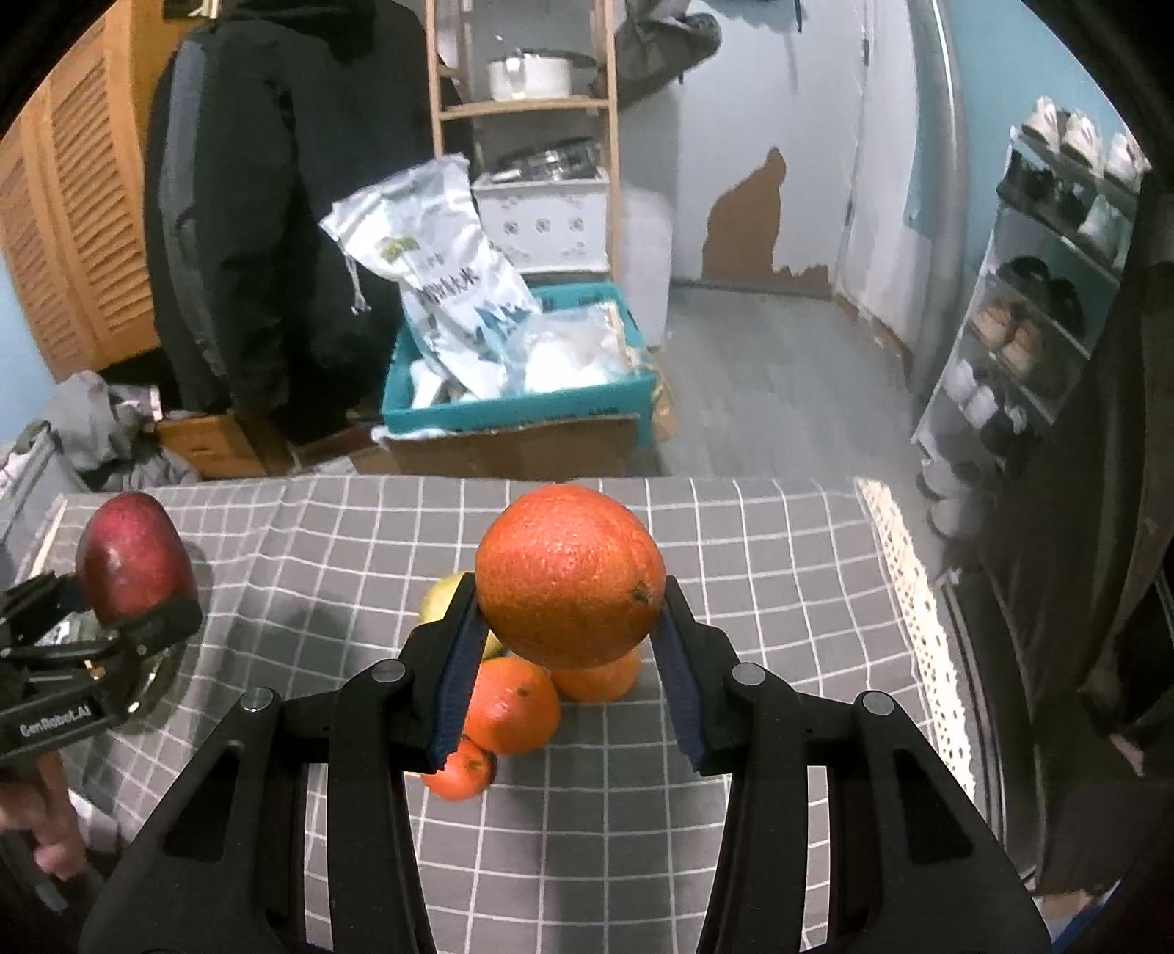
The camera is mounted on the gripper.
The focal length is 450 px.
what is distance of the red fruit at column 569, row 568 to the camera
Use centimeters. It's 9.1 centimeters away.
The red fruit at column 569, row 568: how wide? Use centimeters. My estimate is 4.1 centimeters.
